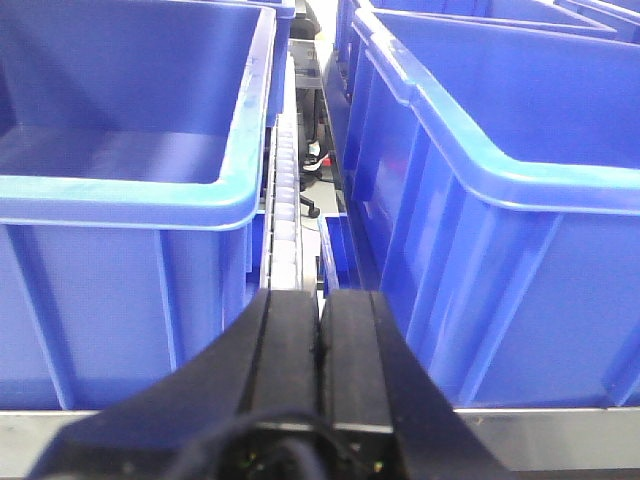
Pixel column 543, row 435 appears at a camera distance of 0.330 meters.
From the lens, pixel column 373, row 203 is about 0.448 meters away.
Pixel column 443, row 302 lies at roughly 0.278 meters from the camera.
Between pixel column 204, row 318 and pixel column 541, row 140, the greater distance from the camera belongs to pixel column 541, row 140.
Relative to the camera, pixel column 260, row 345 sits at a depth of 0.090 meters.
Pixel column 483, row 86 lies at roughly 0.541 meters from the camera.
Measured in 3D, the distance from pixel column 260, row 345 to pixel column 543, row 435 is 0.315 meters.
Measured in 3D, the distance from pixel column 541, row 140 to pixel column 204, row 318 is 0.486 meters.
